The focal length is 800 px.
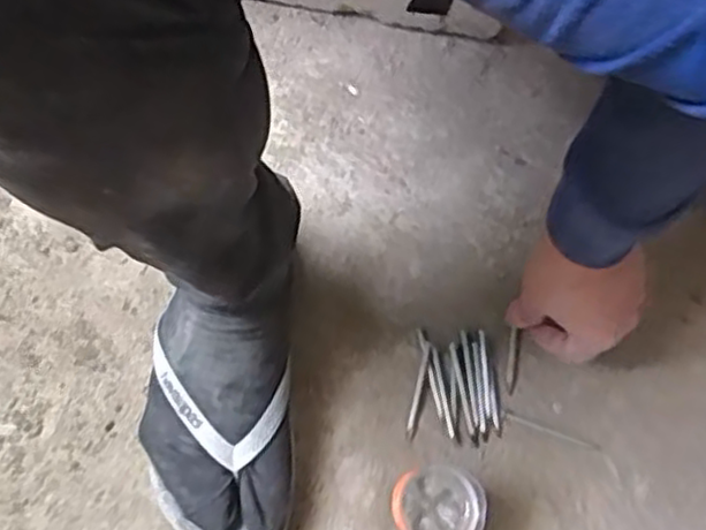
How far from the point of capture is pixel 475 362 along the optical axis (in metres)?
0.64

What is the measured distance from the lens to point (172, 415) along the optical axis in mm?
567

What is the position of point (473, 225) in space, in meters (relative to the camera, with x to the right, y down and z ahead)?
(0.100, -0.035, 0.677)

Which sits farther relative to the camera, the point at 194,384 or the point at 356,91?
the point at 356,91

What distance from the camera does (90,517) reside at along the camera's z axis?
57.9 cm

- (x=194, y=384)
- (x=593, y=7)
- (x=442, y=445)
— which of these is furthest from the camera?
(x=442, y=445)

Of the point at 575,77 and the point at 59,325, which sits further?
the point at 575,77

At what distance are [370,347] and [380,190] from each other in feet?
0.45

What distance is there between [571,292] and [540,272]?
0.085 ft

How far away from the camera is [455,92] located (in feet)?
2.37

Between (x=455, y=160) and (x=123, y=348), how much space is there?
32.0cm

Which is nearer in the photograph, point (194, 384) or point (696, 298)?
point (194, 384)

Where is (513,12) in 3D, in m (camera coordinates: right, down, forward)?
(0.053, -0.084, 0.264)

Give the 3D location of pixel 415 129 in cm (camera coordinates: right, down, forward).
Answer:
(5.4, -12.1, 70.3)

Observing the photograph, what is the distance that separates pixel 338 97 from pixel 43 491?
0.40 metres

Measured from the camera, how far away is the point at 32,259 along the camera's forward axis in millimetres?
633

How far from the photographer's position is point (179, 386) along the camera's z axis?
0.56 meters

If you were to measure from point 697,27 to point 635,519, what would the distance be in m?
0.47

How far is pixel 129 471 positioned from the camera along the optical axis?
591 mm

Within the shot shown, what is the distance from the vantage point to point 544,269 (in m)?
0.55

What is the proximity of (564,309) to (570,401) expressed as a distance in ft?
0.41

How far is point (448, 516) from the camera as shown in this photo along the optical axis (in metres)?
0.58

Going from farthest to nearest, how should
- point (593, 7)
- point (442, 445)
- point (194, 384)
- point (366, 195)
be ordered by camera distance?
1. point (366, 195)
2. point (442, 445)
3. point (194, 384)
4. point (593, 7)
